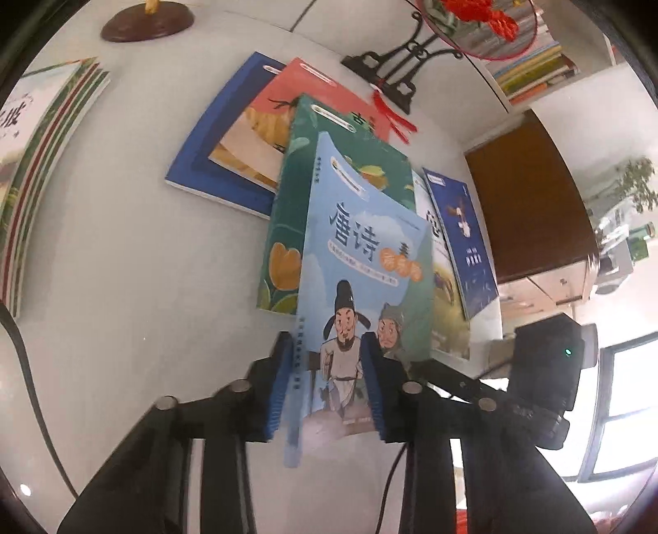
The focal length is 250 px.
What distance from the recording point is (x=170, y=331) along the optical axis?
0.126 m

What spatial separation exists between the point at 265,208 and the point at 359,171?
110mm

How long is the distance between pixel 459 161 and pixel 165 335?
24.06 inches

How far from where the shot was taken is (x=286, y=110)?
20.8 centimetres

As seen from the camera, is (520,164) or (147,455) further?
(520,164)

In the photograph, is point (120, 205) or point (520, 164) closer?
point (120, 205)

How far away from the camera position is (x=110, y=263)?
0.366 feet

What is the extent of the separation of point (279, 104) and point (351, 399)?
26.5cm

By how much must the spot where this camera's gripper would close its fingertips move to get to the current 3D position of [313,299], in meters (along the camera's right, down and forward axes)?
(-0.008, -0.019, 0.020)

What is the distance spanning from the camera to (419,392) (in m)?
0.075

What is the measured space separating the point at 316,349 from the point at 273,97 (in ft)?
0.759

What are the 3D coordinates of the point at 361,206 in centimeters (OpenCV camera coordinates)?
(2.8, -5.5, 20.2)

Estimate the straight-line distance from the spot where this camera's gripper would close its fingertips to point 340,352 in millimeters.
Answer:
39

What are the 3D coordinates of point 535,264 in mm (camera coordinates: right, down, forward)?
(413, -18, 375)

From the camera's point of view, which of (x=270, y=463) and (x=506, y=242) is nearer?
(x=270, y=463)

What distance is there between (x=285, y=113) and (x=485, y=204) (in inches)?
19.20

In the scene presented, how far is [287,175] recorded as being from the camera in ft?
0.606

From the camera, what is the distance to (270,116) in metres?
0.195

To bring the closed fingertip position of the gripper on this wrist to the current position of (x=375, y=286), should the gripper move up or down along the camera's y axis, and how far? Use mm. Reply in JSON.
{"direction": "up", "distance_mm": 24}

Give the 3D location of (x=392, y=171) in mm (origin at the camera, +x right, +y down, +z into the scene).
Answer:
(76, -119, 270)

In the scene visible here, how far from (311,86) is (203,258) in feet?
0.786

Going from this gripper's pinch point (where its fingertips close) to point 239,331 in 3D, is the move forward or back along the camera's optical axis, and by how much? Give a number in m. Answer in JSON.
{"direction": "forward", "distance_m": 0.021}

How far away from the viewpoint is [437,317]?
0.878 feet

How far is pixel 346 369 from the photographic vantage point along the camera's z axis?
0.165m

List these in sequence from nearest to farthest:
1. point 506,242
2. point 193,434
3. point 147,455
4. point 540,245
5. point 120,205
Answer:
point 147,455
point 193,434
point 120,205
point 540,245
point 506,242

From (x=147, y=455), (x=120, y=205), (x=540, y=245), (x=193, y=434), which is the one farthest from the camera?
(x=540, y=245)

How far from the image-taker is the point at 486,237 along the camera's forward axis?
1.456 ft
